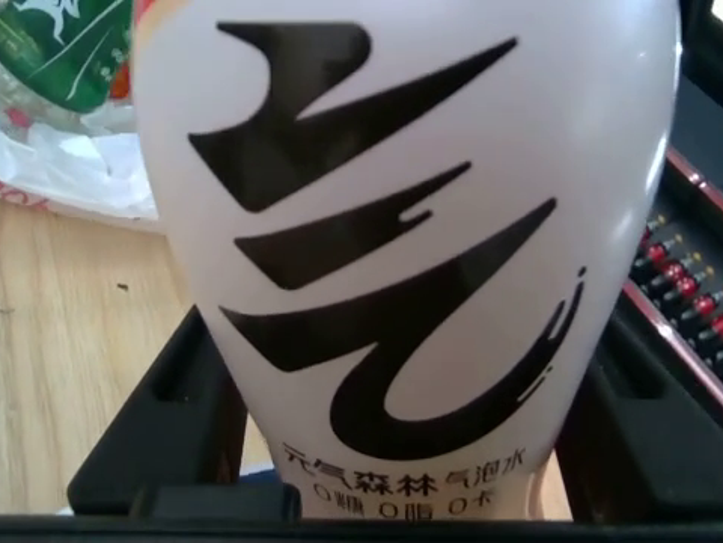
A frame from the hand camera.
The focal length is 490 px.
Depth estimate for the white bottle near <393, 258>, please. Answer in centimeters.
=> Roughly 5.8 centimeters.
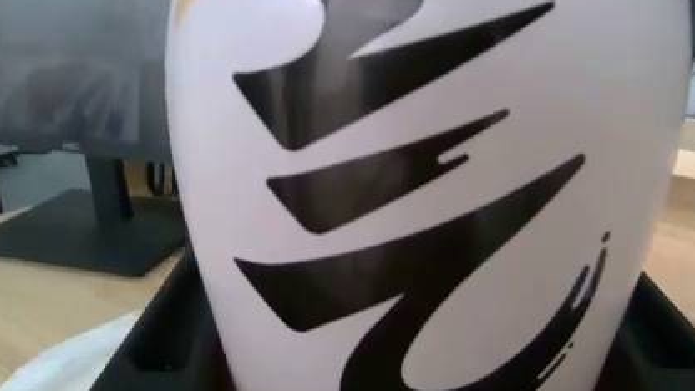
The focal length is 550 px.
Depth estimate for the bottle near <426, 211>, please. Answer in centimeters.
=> Roughly 5.8 centimeters.
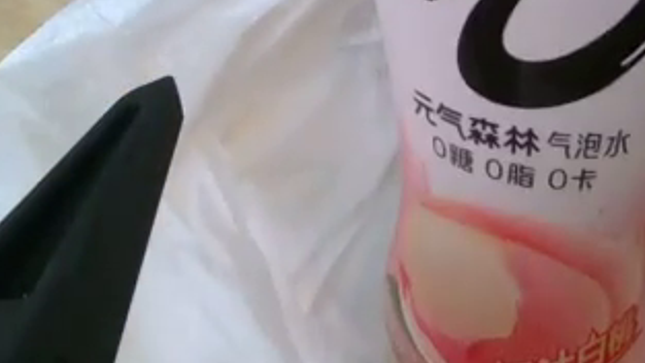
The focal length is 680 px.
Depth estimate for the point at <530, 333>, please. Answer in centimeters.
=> Roughly 11.0 centimeters.
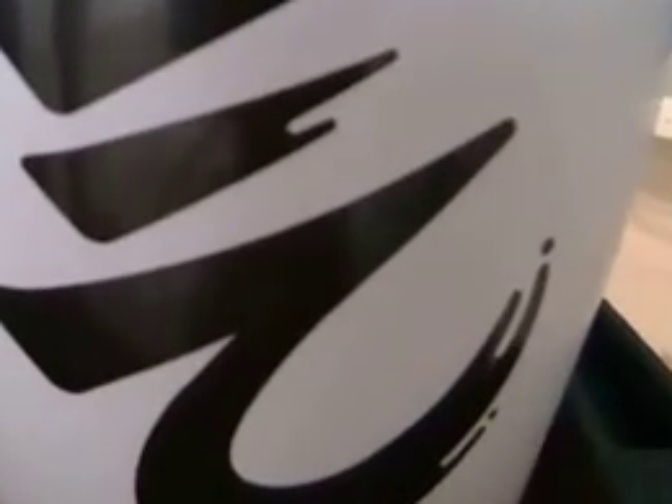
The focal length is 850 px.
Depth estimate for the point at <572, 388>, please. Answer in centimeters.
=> Roughly 9.3 centimeters.
